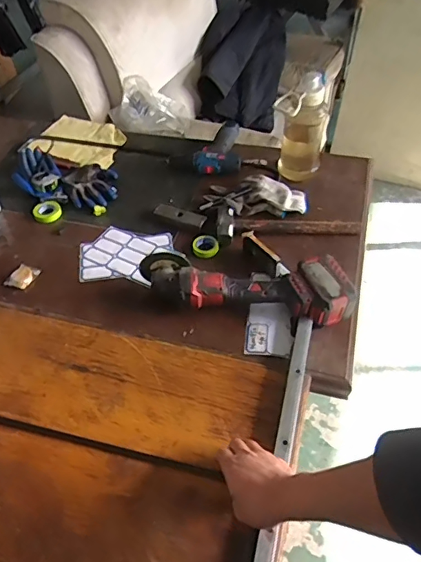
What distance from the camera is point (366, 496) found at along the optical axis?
558 millimetres

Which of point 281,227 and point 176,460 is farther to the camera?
point 281,227

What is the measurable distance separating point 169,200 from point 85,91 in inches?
33.83

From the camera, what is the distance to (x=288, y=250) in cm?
112.4

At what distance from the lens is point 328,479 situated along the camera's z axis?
591mm

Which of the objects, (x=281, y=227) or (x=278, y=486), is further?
(x=281, y=227)

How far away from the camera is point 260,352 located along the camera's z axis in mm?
892

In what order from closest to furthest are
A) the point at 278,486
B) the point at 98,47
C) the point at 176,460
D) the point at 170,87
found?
the point at 278,486 < the point at 176,460 < the point at 98,47 < the point at 170,87

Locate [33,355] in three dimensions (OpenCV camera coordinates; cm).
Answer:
(-33.2, 13.9, 89.7)

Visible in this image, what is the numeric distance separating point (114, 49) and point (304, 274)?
1.392m

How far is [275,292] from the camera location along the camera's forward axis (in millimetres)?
920

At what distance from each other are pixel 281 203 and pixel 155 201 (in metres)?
0.309

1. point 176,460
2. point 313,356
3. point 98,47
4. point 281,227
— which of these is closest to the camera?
point 176,460

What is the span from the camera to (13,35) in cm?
239.0

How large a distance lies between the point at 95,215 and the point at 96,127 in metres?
0.398

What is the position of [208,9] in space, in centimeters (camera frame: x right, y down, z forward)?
(-1.2, -132.6, 243.3)

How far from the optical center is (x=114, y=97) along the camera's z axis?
6.108 feet

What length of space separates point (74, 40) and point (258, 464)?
1.746 meters

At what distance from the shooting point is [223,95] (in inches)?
89.17

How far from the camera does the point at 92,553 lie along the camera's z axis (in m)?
0.672

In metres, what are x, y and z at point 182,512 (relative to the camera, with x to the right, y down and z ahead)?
(-0.040, 0.337, 0.707)

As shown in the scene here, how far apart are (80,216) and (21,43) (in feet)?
5.707

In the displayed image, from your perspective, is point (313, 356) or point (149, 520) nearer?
point (149, 520)
